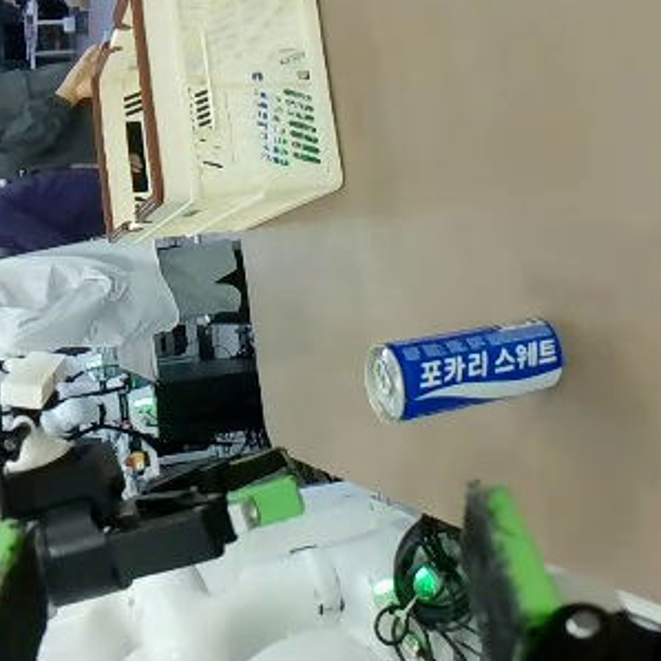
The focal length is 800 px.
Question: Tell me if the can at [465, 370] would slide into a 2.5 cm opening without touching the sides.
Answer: No

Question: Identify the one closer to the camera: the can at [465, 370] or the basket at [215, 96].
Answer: The can

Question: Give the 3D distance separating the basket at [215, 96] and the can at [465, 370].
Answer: 42.1 cm

